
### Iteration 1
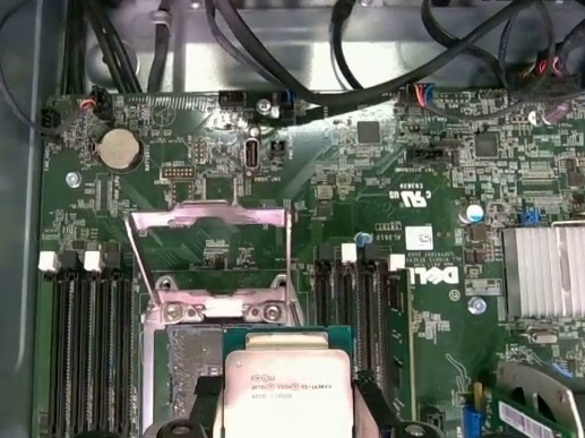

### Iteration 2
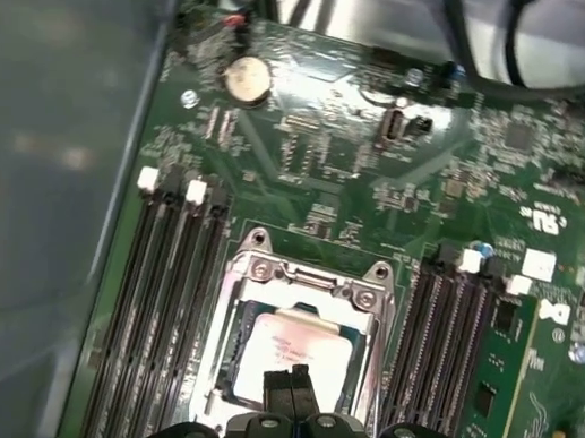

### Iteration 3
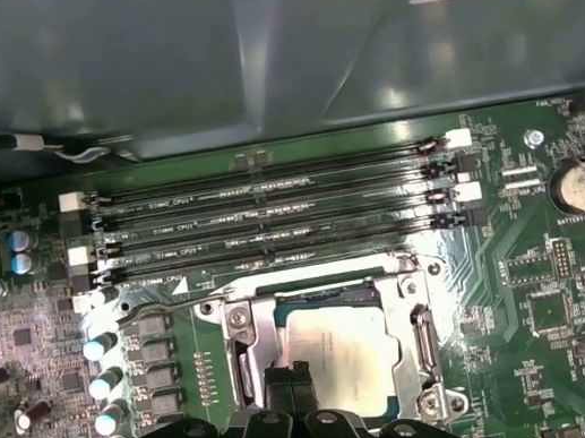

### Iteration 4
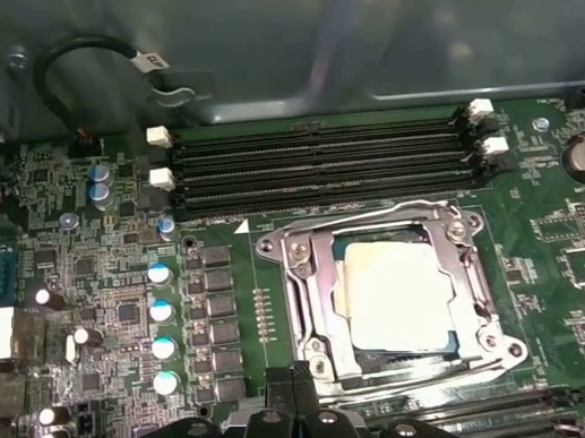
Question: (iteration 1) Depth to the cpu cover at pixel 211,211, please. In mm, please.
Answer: 217 millimeters

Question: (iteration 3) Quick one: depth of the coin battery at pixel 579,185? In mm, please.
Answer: 189 millimeters

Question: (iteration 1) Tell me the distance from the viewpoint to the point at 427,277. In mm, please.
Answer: 220 millimeters

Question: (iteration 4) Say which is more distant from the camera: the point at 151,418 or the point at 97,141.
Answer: the point at 97,141

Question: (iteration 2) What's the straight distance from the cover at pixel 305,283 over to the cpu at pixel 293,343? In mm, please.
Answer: 25 millimeters

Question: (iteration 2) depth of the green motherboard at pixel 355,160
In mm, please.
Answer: 201 millimeters

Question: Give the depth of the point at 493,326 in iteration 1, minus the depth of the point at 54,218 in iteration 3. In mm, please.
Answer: 44 millimeters

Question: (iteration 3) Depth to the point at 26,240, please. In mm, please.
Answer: 167 millimeters

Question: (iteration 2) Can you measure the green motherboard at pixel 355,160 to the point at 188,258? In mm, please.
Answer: 86 millimeters

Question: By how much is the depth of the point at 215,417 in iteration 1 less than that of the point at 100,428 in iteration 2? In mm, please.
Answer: 70 millimeters

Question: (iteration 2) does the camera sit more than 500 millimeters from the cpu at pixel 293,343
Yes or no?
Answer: no

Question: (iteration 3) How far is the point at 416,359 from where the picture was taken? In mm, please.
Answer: 181 millimeters

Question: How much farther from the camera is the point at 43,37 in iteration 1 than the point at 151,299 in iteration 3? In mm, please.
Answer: 40 millimeters

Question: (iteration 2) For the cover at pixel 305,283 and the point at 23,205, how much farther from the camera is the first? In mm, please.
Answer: 71 millimeters

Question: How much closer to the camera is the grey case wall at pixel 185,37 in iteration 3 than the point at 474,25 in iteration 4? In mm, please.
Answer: 93 millimeters

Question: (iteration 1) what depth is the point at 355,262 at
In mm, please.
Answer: 203 millimeters

